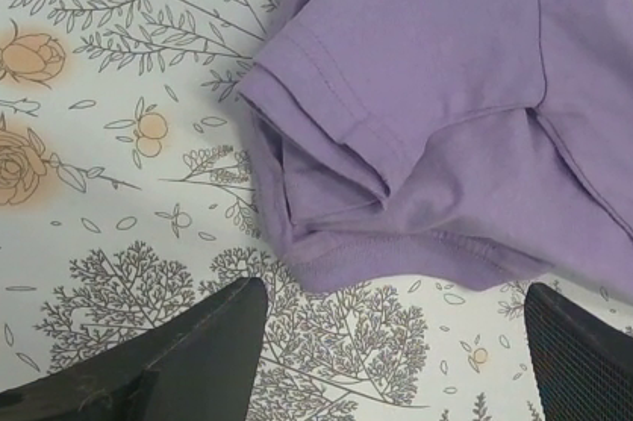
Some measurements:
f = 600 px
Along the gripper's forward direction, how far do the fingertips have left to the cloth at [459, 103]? 11.0 cm
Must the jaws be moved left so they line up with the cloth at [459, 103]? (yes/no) no
